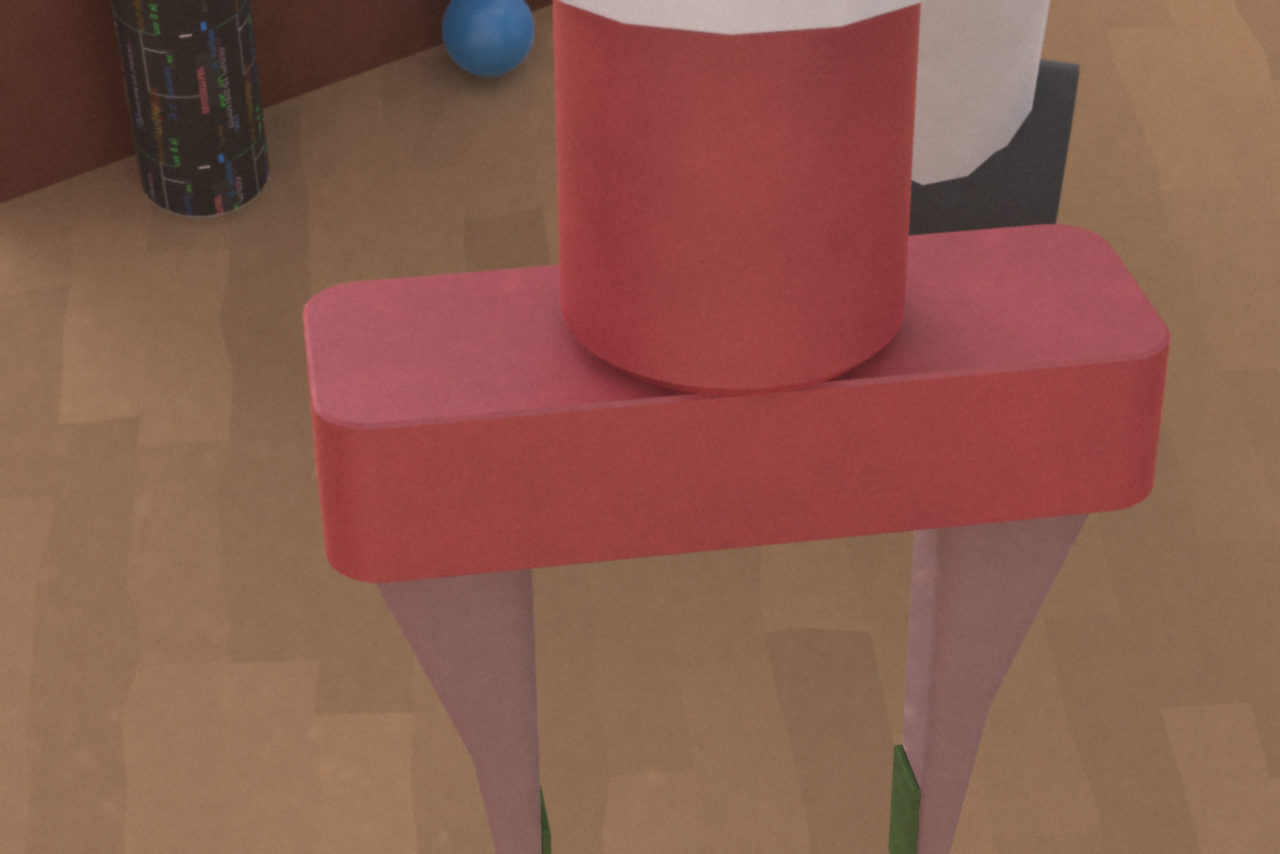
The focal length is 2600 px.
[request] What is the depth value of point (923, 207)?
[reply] 91.8 cm.
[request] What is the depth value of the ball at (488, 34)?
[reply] 110.1 cm.
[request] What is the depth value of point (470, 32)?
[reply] 110.2 cm.
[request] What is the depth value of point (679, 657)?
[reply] 91.6 cm.
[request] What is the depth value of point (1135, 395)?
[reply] 41.5 cm.
